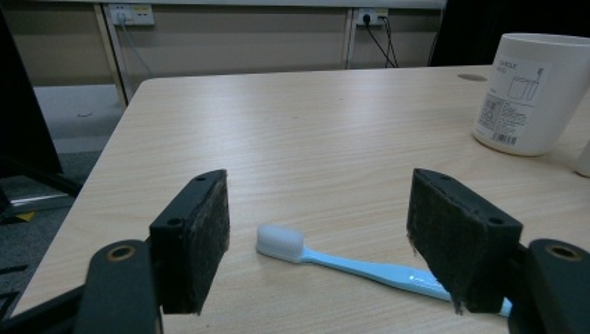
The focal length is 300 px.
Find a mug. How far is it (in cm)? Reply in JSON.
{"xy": [530, 92], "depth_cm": 24.8}
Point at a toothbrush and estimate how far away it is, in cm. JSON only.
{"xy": [348, 263], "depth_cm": 15.6}
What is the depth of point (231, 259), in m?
0.160
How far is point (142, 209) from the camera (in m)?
0.192
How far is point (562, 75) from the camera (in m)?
0.234
